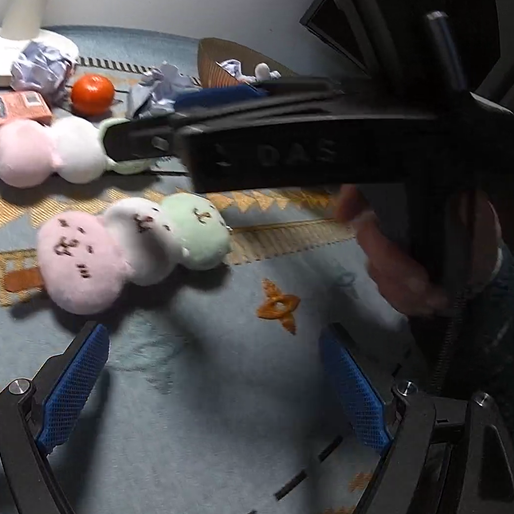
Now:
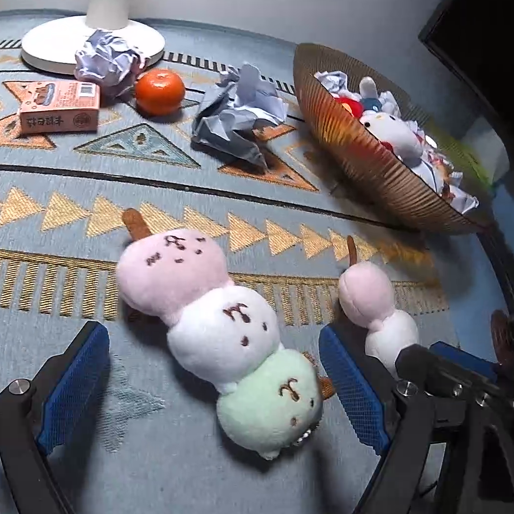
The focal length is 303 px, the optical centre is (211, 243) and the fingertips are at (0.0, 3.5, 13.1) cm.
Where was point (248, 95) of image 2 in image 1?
[165, 89]
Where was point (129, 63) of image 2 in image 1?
[63, 70]
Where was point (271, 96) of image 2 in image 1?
[187, 88]
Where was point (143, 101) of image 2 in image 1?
[81, 104]
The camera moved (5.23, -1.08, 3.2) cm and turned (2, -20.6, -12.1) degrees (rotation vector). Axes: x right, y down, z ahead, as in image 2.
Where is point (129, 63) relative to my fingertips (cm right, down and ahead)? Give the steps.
Same point in image 1: (63, 70)
Lens distortion: too large to triangulate
Depth ≈ 19.7 cm
Right of the camera ≈ -6.3 cm
Down from the camera ≈ -13.9 cm
Offset = (right, down, depth) - fingertips = (-6.3, -13.9, 19.7) - (0.0, 3.5, 13.1) = (-6.3, -17.4, 6.6) cm
Would closing now pinch that exact spot? no
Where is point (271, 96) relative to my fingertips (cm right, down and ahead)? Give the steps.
Same point in image 1: (187, 88)
Lens distortion: noticeable, but triangulation still works here
With the camera's turn undone = (187, 88) rotated by (-2, 20.6, 12.1) degrees = (331, 103)
Disparity in x = 331 - 271 = 60 px
Pixels from centre = 331 - 211 = 120 px
Depth = (focal length × move right - pixels from centre × move ahead) / disparity = (303 × 5.23 - 120 × 3.2) / 60 = (1584.69 - 384) / 60 = 1200.69 / 60 = 20.0 cm
Right of the camera ≈ 4.4 cm
Down from the camera ≈ -10.8 cm
Offset = (right, down, depth) - fingertips = (4.4, -10.8, 20.0) - (0.0, 3.5, 13.1) = (4.4, -14.3, 6.9) cm
Would closing now pinch that exact spot? no
